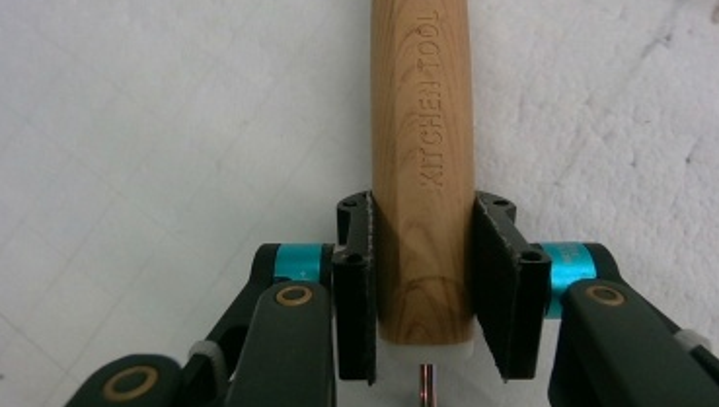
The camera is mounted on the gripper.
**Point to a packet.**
The camera can't see the packet from here.

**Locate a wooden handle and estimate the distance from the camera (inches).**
x=423, y=162, 3.4 inches

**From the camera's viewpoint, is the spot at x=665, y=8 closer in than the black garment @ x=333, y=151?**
I don't see any black garment in this image.

